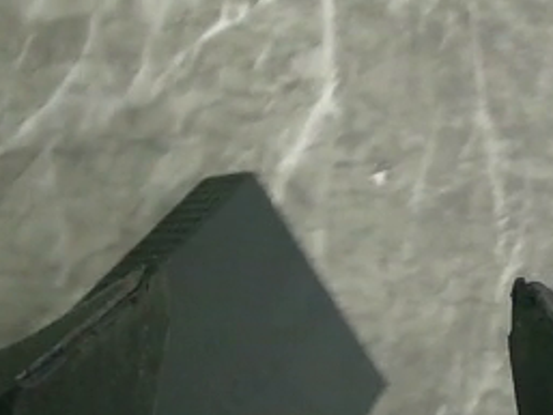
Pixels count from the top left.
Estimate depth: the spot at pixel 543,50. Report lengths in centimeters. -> 46.0
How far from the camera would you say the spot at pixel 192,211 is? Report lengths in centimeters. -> 27.3
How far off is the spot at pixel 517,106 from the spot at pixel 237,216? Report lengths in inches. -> 8.9
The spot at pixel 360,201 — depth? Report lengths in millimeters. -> 346
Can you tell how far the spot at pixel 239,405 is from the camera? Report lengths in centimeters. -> 26.7
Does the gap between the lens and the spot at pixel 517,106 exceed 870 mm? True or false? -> False.
